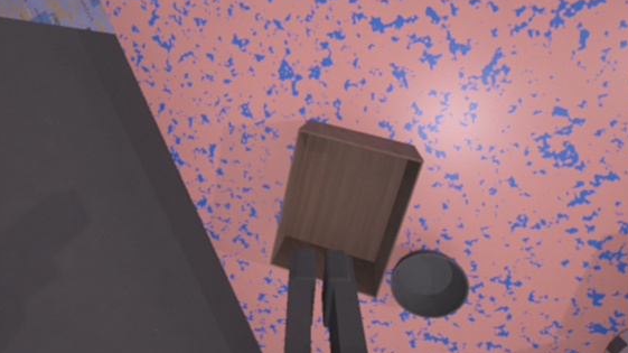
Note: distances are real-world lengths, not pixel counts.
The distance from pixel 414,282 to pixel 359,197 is 9.8cm.
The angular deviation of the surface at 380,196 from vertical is 90°.
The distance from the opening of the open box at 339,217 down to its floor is 4.9cm.
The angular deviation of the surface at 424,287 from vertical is 90°.
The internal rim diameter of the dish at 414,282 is 6.2cm.
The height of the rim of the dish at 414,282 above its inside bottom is 1.9cm.
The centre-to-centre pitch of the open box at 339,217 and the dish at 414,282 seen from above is 10.6cm.
